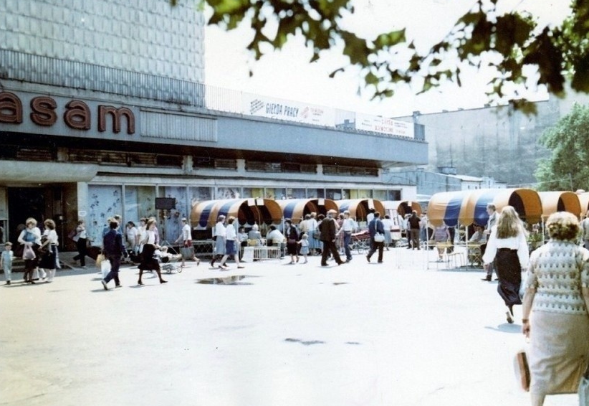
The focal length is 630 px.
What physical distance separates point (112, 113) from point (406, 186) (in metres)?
25.3

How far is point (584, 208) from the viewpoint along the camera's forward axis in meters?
31.1

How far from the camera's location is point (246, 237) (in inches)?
996

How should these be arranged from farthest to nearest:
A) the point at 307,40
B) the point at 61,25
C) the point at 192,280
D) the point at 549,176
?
the point at 549,176
the point at 61,25
the point at 192,280
the point at 307,40

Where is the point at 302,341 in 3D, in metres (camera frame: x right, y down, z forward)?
(0.11, 1.81, 8.23)

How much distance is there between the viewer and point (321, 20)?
131 inches

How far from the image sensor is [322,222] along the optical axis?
19.8 metres

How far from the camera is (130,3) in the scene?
25408mm

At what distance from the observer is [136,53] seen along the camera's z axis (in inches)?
1123

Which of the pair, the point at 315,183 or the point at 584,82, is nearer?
the point at 584,82

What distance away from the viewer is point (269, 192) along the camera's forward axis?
35502mm

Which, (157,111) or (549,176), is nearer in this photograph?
(157,111)

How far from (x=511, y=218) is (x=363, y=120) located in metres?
33.1

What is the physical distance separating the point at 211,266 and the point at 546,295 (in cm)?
1697

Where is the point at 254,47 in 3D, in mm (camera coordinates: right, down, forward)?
(-209, -816, 3304)

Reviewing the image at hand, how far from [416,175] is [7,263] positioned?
151 ft

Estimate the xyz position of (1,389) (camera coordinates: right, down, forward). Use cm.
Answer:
(-294, 187, 630)

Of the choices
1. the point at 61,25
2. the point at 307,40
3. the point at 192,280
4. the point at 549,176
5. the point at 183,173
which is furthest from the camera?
the point at 549,176

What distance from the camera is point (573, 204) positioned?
2749 cm

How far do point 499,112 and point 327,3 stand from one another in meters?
1.52

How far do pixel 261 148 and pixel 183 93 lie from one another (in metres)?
5.31

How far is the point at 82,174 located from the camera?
2444cm

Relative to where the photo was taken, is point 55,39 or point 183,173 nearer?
point 55,39
